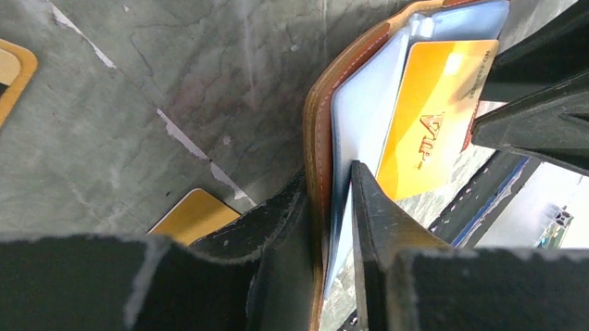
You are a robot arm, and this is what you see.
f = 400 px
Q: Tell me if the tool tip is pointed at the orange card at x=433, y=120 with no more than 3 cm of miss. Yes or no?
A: No.
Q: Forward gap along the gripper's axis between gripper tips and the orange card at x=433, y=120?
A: 3.4 cm more.
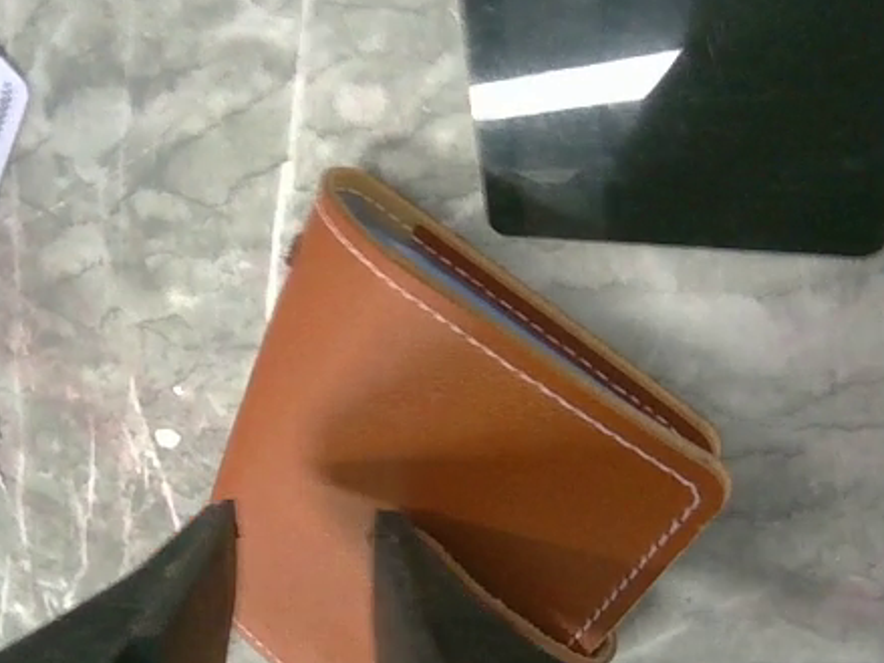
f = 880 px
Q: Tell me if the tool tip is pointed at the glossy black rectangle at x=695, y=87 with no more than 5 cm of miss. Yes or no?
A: No.
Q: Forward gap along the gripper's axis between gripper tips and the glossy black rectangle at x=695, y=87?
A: 1.9 cm more.
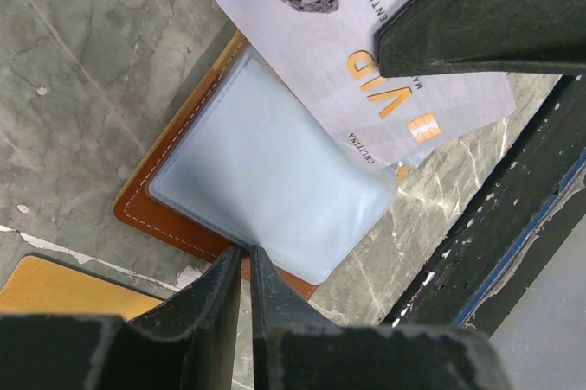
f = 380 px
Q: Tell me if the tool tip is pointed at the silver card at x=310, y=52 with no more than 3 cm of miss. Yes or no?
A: No.
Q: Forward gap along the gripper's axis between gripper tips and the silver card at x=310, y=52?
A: 2.5 cm more.
